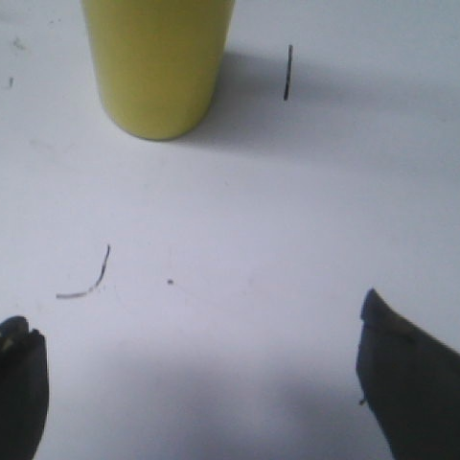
- gripper-frame in-plane gripper move to the cup at (157,50) (centimeters): left 2, then up 7
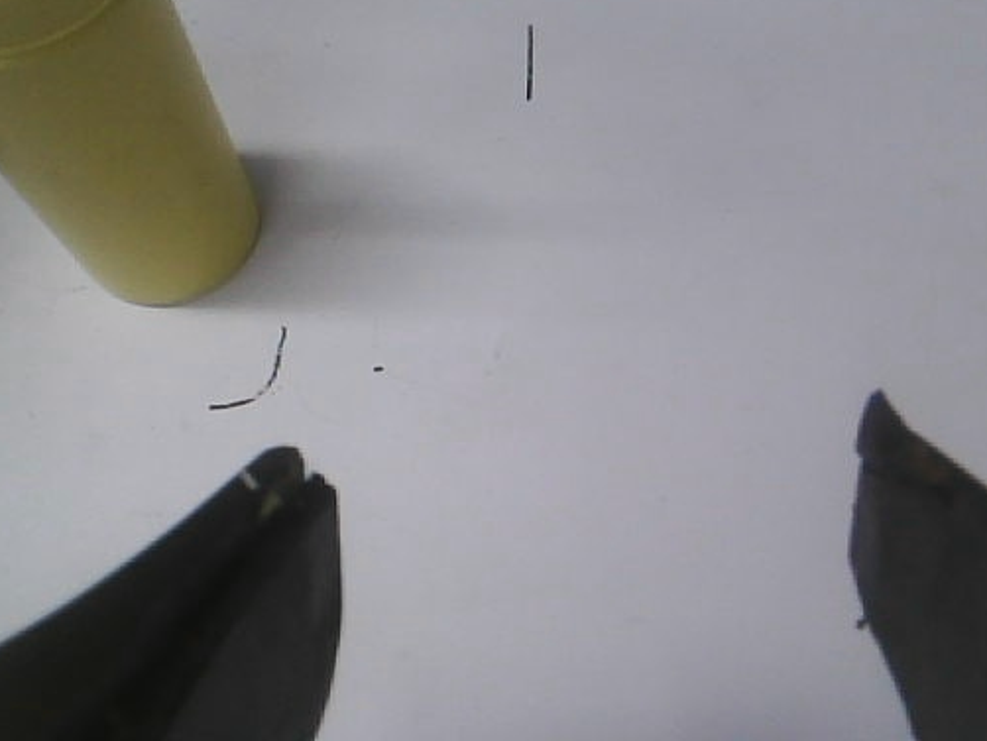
- gripper-frame in-plane gripper move to the bottle at (75,81) (centimeters): left 12, then up 3
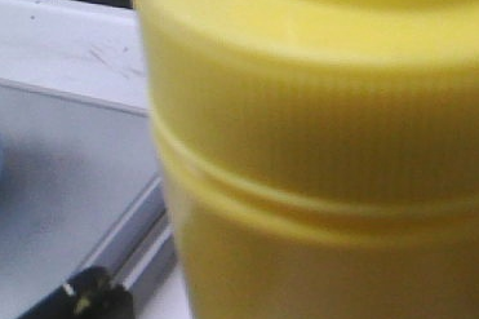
- gripper-frame in-plane gripper move to the bottle at (382,30) (centimeters): right 0, then up 6
